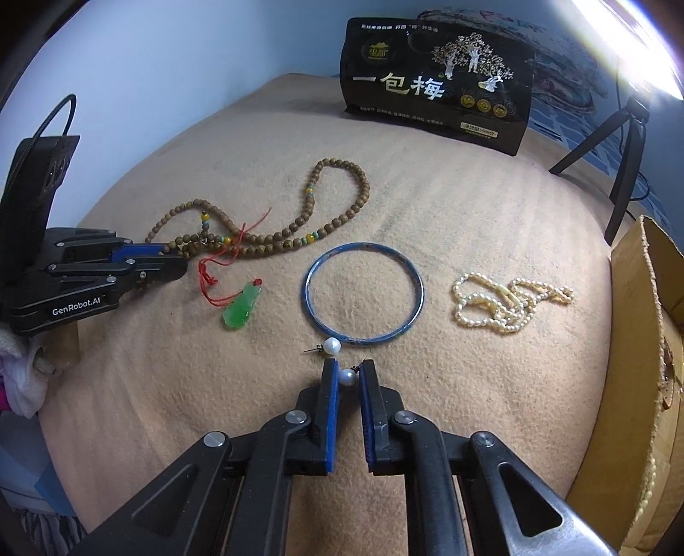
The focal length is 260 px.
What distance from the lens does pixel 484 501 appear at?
0.140ft

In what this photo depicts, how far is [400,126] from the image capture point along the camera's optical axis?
0.894 ft

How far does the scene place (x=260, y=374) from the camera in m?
0.131

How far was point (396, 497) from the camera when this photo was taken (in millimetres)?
95

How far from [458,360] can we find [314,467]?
0.096m

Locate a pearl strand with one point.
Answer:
(505, 301)

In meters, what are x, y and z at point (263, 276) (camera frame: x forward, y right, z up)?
(0.164, -0.052, 0.013)

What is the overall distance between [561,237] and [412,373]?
188 mm

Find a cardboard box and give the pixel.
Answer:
[641, 364]

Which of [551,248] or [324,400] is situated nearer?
[324,400]

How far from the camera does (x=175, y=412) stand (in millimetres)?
121

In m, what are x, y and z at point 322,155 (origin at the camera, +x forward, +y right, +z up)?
(0.239, -0.022, 0.144)

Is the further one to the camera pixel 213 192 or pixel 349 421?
pixel 213 192

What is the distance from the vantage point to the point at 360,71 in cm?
23.5

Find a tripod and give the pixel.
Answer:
(623, 171)

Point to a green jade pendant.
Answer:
(241, 308)

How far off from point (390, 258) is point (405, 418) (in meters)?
0.109

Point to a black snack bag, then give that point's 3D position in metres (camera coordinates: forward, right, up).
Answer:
(435,107), at (0.236, 0.108, 0.223)

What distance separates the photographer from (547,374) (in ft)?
0.378

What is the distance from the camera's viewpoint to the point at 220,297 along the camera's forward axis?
6.24 inches

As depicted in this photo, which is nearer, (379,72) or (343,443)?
(343,443)

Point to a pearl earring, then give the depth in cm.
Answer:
(347, 377), 12.2 cm

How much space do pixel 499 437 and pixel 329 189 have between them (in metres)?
0.212
